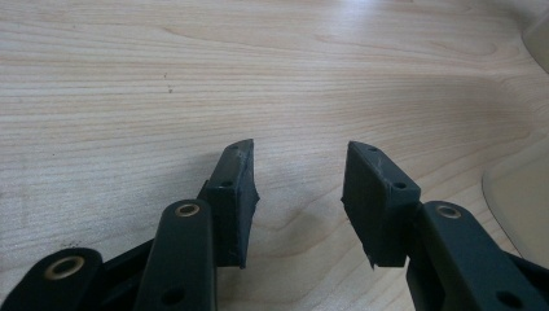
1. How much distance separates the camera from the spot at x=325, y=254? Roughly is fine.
About 0.11 metres
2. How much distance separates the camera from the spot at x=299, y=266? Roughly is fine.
About 0.10 metres
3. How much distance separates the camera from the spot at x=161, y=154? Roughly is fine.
About 0.11 metres
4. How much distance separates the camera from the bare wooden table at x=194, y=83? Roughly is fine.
About 0.13 metres
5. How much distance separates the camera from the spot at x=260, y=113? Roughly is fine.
About 0.13 metres
